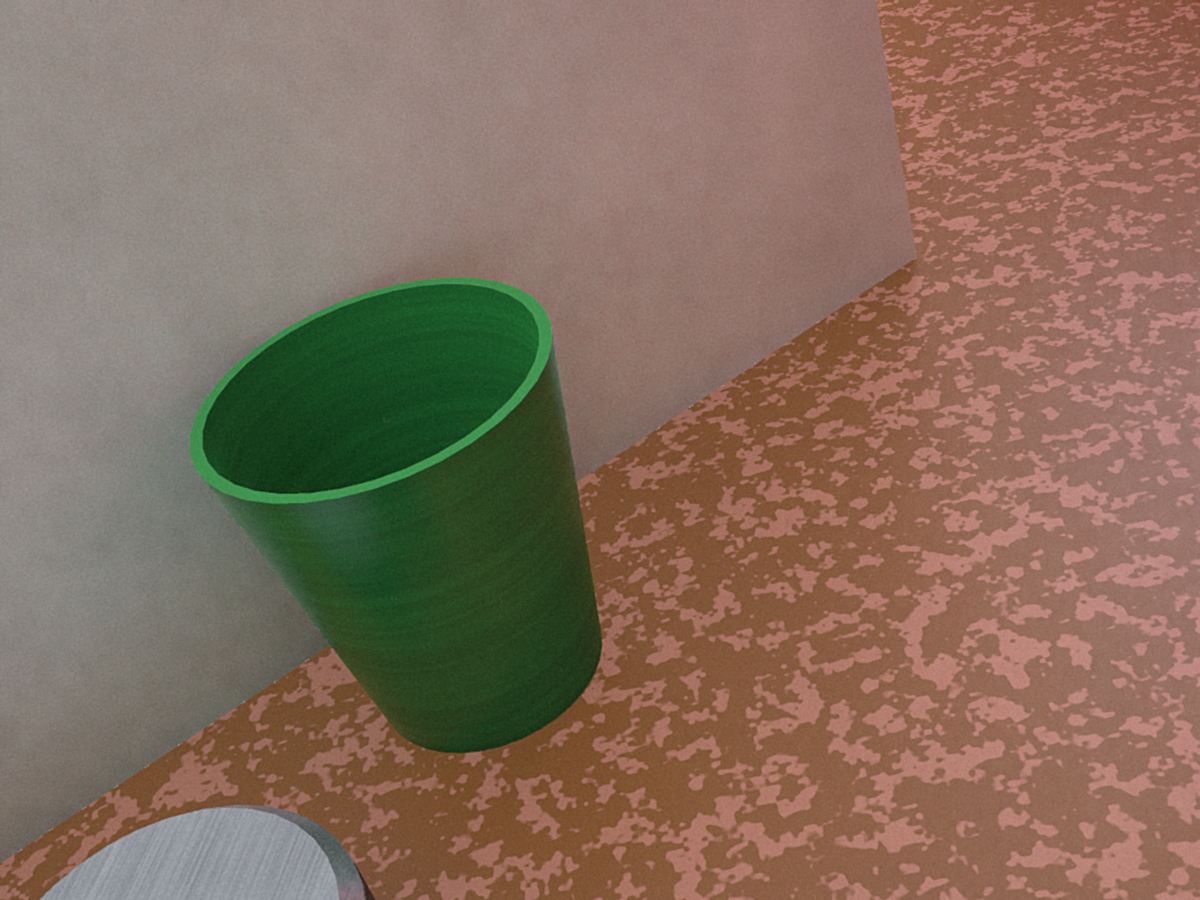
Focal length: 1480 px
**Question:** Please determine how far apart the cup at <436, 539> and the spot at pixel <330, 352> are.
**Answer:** 7.9 cm

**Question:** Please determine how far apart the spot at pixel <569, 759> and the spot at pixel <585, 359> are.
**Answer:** 12.4 cm

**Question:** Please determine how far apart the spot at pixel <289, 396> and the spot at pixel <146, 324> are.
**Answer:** 3.9 cm

